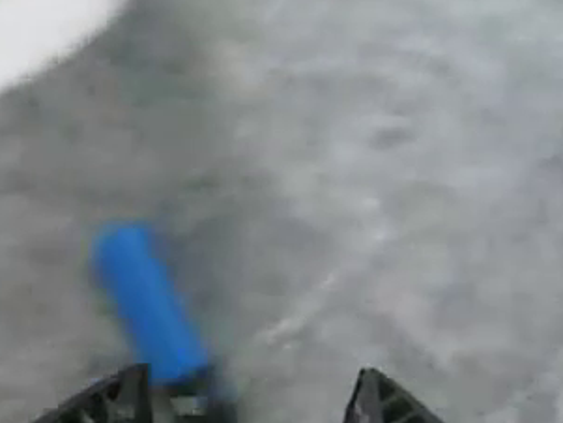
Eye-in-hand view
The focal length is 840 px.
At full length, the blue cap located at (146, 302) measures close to 2.9 centimetres.
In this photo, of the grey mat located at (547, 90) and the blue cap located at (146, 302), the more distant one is the grey mat.
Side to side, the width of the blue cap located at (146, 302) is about 1.1 centimetres.
